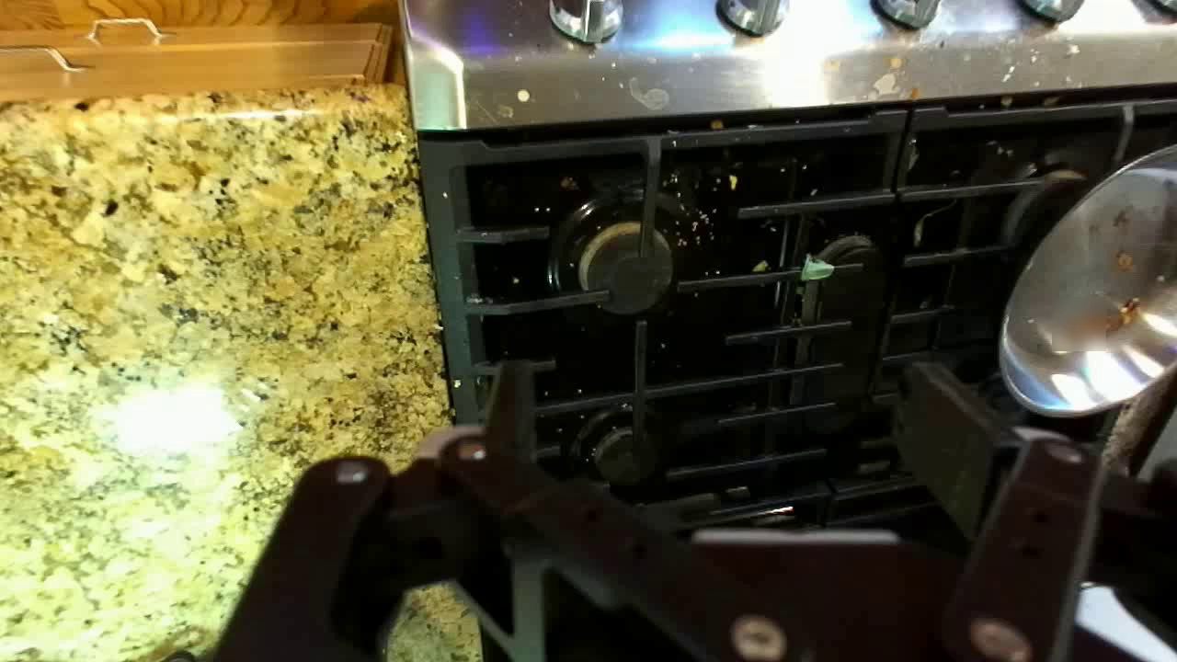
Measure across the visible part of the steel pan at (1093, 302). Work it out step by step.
True span ≈ 21.8 cm
Opposite edges: (1087, 194), (1087, 415)
Span in the image = 415 − 194 = 221 px
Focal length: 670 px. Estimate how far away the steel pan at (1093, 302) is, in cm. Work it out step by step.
Depth = focal length × true span ÷ span in the image = 670 × 21.8 ÷ 221 = 66.1 cm
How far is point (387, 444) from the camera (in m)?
0.61
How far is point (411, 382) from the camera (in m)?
0.59
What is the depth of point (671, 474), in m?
0.68
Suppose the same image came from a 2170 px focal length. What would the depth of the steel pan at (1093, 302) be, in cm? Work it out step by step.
Depth = focal length × true span ÷ span in the image = 2170 × 21.8 ÷ 221 = 214.1 cm
